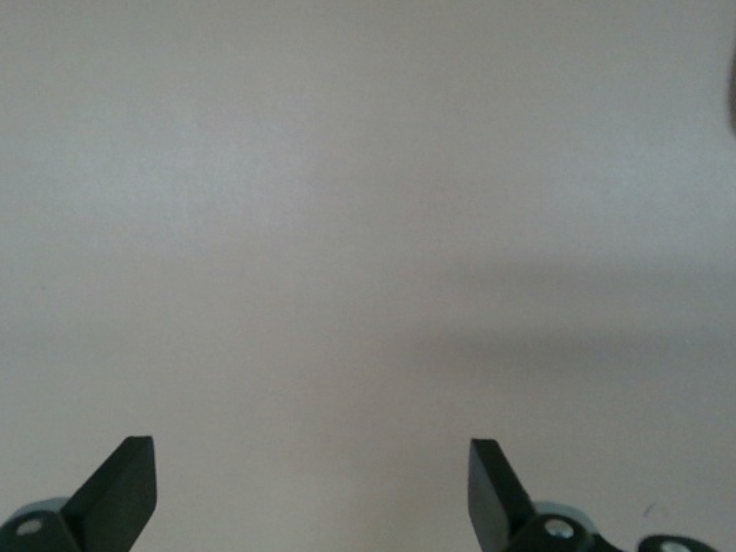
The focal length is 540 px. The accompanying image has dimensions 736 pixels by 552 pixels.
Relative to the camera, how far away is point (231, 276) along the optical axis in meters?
0.60

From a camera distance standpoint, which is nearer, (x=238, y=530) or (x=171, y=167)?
(x=171, y=167)

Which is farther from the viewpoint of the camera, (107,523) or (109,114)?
(109,114)

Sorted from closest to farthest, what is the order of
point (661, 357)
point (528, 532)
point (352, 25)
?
point (528, 532), point (352, 25), point (661, 357)

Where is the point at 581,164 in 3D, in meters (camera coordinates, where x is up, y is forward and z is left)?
(0.122, 0.590, -0.233)

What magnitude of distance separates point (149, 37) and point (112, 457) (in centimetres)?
56.5

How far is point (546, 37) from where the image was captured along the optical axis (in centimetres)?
57.5

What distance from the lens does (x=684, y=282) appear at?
60.5cm

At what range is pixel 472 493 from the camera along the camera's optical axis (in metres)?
0.15

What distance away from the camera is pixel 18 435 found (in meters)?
0.62

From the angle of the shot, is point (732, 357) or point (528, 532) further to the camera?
point (732, 357)

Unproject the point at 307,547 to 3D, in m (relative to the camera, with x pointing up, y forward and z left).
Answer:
(-0.326, 0.641, 0.073)

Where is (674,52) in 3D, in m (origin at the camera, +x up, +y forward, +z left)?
(0.239, 0.577, -0.328)

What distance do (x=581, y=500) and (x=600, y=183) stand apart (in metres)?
0.37

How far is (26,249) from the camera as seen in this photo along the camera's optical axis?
59.9 centimetres

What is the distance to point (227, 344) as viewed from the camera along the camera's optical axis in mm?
611

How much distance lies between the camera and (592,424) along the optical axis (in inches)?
24.53

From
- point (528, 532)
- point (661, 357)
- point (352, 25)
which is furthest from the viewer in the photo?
point (661, 357)

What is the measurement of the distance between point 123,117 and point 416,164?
1.090 feet

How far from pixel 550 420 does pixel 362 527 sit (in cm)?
25.6

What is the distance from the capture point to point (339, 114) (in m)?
0.58

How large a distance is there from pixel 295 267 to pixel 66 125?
0.30 m

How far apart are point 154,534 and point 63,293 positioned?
0.31 metres
